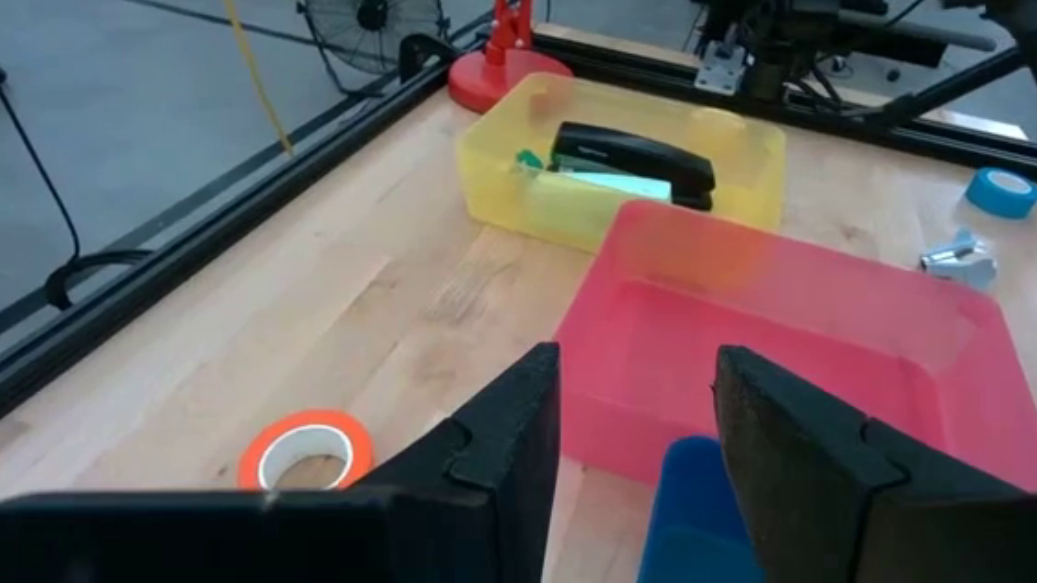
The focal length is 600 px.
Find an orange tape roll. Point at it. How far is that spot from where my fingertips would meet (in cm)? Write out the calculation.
Where the fingertips would meet: pixel (633, 362), depth ~ 11.0 cm
Orange tape roll: pixel (313, 433), depth ~ 30.5 cm
Ahead = object depth - fingertip depth = 30.5 - 11.0 = 19.5 cm
Right of the fingertips ~ -14.7 cm
Down from the fingertips ~ 7.1 cm
Distance = sqrt(ahead**2 + right**2 + down**2) = sqrt(19.5**2 + (-14.7)**2 + 7.1**2) = 25.4 cm
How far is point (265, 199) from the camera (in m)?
0.465
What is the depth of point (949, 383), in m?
0.397
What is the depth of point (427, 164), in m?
0.557
